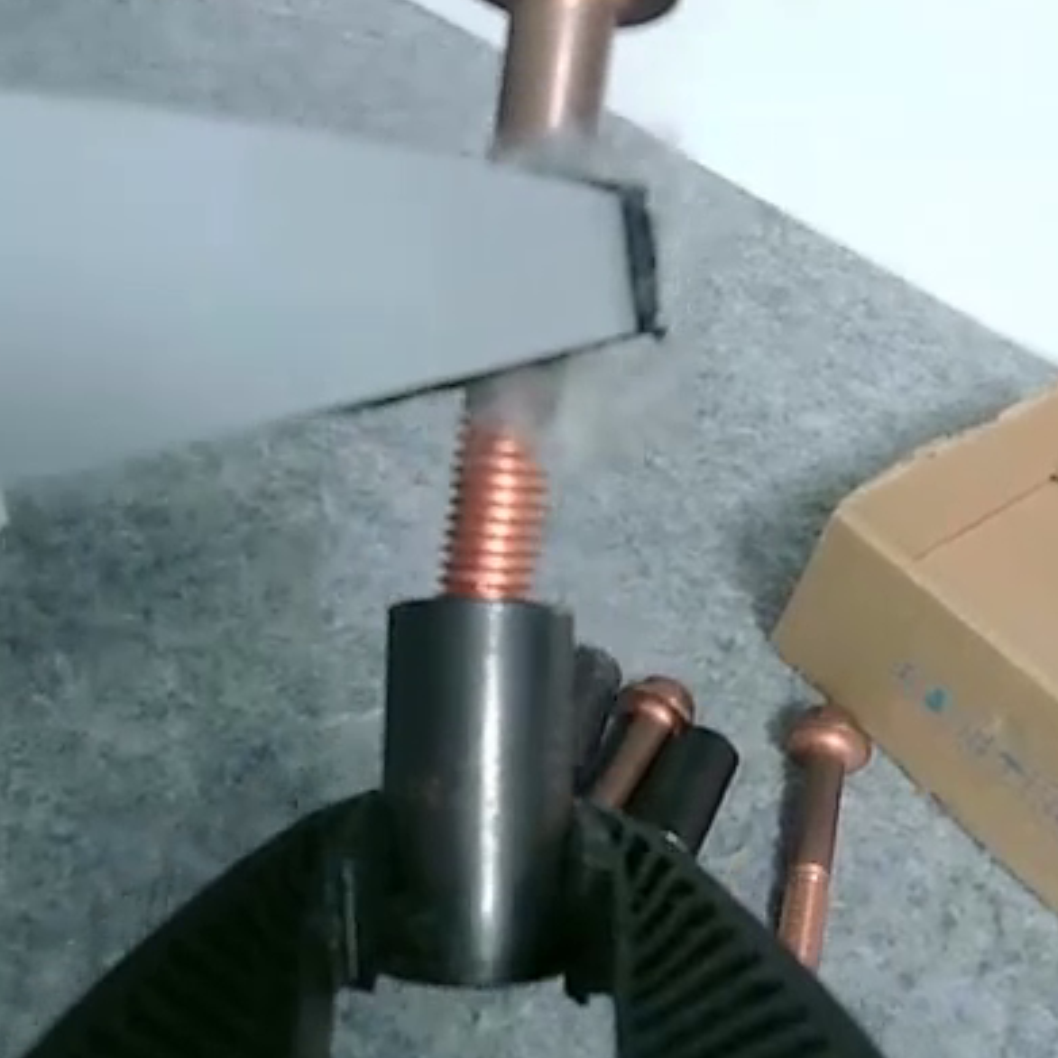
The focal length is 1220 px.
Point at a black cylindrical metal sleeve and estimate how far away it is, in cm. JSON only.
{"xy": [480, 672], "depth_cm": 11.5}
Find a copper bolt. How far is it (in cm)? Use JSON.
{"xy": [829, 748], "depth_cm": 30.0}
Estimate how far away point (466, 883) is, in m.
0.112
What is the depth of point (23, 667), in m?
0.282
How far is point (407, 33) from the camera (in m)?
0.592
